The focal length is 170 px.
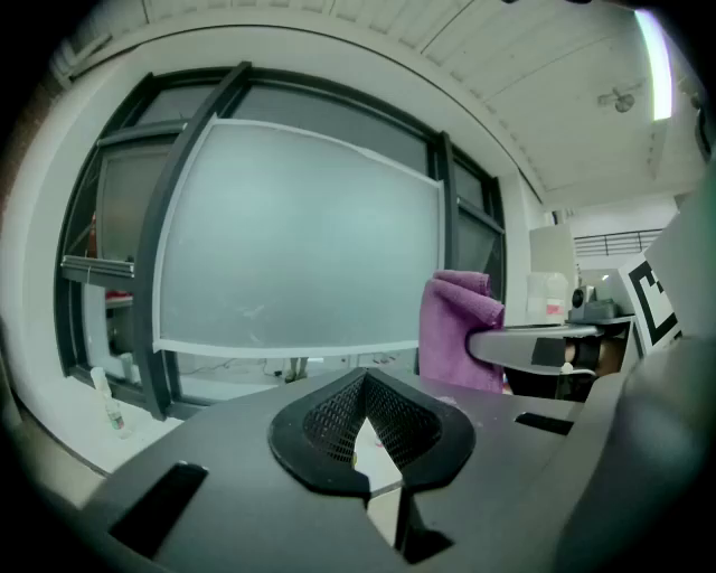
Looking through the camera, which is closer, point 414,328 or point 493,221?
point 414,328

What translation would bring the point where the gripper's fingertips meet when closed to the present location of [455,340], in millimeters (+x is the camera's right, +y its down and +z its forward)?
(65, -11, 6)

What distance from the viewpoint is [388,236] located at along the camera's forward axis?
0.983 metres

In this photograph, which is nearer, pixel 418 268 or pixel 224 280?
pixel 224 280

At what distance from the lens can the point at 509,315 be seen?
54.57 inches

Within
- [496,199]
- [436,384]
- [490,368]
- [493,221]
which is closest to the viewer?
[436,384]

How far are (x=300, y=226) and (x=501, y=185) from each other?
223.9 cm

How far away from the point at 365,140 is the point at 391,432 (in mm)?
1413

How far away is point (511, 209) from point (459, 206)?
0.931 meters

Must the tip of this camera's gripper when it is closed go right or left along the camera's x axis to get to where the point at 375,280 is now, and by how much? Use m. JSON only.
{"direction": "right", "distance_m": 0.076}

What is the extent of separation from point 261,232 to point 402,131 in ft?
4.519

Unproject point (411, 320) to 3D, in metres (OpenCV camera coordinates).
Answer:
(0.329, 0.230, 1.060)

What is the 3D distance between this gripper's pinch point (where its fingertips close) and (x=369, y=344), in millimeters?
881

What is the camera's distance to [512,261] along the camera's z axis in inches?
54.85

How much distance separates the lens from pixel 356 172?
0.896 meters

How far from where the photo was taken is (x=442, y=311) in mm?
127

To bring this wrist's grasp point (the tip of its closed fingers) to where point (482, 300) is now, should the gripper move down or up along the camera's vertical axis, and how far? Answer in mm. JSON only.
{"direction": "up", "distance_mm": 43}

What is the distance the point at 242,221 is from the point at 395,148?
1181 millimetres

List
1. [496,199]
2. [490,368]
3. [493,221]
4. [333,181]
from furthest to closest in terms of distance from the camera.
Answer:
1. [496,199]
2. [493,221]
3. [333,181]
4. [490,368]

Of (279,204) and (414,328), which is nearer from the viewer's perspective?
(279,204)

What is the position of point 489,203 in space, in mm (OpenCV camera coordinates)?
(1456, -930, 1526)

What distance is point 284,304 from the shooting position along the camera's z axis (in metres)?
0.757

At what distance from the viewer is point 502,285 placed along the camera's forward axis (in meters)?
1.460

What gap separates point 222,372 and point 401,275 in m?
1.296

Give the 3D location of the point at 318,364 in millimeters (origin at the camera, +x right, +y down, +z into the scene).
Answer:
(-268, 502, 998)

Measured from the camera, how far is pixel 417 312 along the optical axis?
108.3 cm

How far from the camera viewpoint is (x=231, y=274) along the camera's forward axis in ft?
2.164
